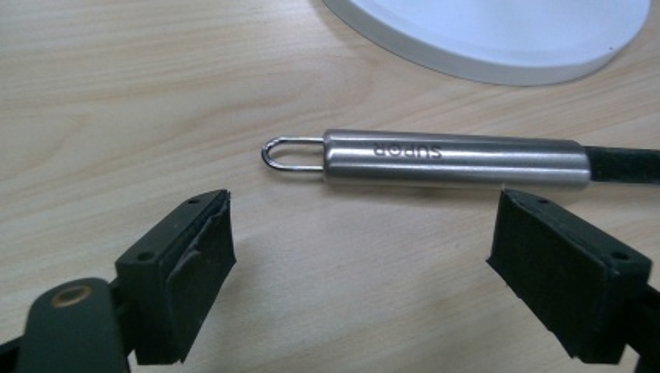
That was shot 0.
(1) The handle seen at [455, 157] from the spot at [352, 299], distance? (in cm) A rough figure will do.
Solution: Approximately 6 cm.
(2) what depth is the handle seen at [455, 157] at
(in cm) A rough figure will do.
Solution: Approximately 13 cm.
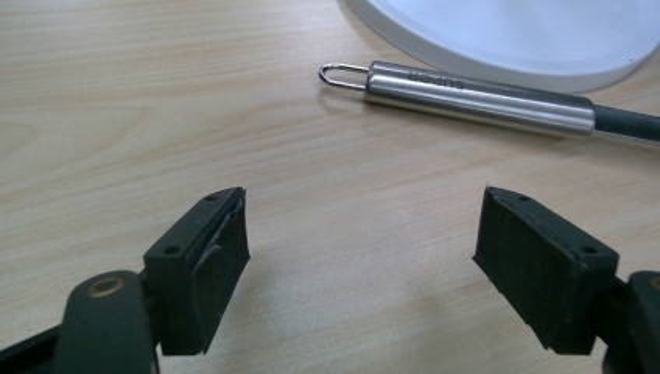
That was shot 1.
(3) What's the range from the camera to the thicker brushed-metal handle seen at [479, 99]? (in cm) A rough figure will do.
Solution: Approximately 15 cm.
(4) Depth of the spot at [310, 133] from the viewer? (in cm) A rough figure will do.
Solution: Approximately 15 cm.
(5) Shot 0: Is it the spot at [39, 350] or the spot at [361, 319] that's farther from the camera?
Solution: The spot at [361, 319].
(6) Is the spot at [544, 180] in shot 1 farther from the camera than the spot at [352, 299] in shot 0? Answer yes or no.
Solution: Yes.
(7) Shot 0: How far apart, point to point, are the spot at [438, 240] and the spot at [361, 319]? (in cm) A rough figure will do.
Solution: Approximately 4 cm.
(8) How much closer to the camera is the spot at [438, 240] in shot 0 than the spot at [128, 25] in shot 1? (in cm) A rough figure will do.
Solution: 5 cm.
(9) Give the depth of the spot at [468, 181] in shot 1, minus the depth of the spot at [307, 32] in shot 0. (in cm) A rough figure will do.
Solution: -2 cm.
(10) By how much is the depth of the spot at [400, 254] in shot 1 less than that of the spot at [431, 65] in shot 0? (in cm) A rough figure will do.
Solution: 4 cm.
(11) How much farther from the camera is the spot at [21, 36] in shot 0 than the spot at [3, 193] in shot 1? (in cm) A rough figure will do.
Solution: 2 cm.
